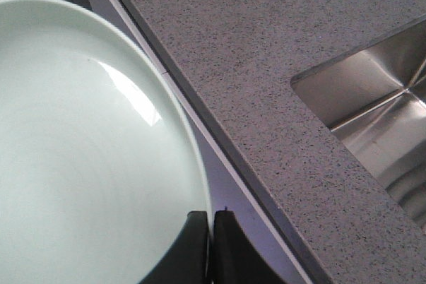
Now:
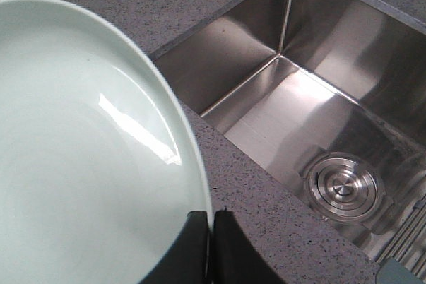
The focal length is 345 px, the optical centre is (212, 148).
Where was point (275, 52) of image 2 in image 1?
[403, 87]
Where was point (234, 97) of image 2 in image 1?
[351, 126]
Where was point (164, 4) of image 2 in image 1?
[317, 23]
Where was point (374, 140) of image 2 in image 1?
out of view
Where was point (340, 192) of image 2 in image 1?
out of view
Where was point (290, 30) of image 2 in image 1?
out of view
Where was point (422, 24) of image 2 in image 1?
out of view
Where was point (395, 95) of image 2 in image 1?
out of view
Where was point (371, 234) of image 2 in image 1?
out of view
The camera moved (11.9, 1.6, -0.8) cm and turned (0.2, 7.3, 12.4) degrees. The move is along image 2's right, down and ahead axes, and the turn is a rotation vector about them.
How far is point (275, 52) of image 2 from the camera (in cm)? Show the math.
In image 1: (403, 87)
Lens distortion: small
With the camera's turn undone = (403, 87) rotated by (-0.2, -7.3, -12.4) degrees = (333, 59)
Disparity in x = 333 - 275 = 58 px
Pixels from centre = 333 - 212 = 121 px
Depth = (focal length * move right - pixels from centre * move ahead) / disparity = (345 * 11.9 - 121 * (-0.8)) / 58 = (4105.5 - (-96.8)) / 58 = 4202.3 / 58 = 72.5 cm
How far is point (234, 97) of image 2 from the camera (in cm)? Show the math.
In image 1: (351, 126)
Lens distortion: small
With the camera's turn undone = (351, 126) rotated by (-0.2, -7.3, -12.4) degrees = (295, 105)
Disparity in x = 295 - 234 = 61 px
Pixels from centre = 295 - 212 = 83 px
Depth = (focal length * move right - pixels from centre * move ahead) / disparity = (345 * 11.9 - 83 * (-0.8)) / 61 = (4105.5 - (-66.4)) / 61 = 4171.9 / 61 = 68.4 cm
